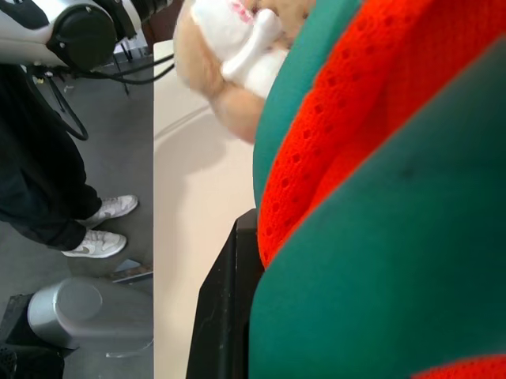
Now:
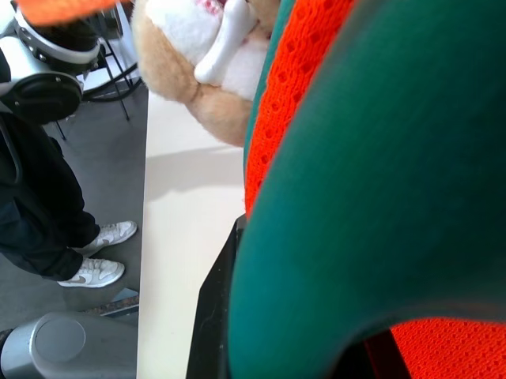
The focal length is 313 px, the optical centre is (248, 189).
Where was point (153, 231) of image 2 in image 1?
[162, 211]
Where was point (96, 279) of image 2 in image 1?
[99, 250]
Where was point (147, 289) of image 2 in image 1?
[157, 266]
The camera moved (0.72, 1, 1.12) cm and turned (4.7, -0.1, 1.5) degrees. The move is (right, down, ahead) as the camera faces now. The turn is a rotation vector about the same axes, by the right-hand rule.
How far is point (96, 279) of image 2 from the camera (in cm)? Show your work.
Same point in image 1: (99, 250)
Lens distortion: small
Without the rotation = (99, 250) rotated by (-4.7, 0.1, -1.5) degrees = (99, 281)
Shift in x = 99 − 96 = 3 px, too small to triangulate
Depth ≈ 128.5 cm
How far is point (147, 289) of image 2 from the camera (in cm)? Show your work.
Same point in image 1: (157, 266)
Lens distortion: small
Without the rotation = (157, 266) rotated by (-4.7, 0.1, -1.5) degrees = (158, 296)
Shift in x = 158 − 147 = 11 px
Pixels from centre = 158 − 248 = -90 px
Depth = (focal length × move right − pixels from centre × move ahead) ÷ shift = (313 × 0.72 − (-90) × 1.12) ÷ 11 = (225.36 − (-100.8)) ÷ 11 = 326.16 ÷ 11 = 29.7 cm
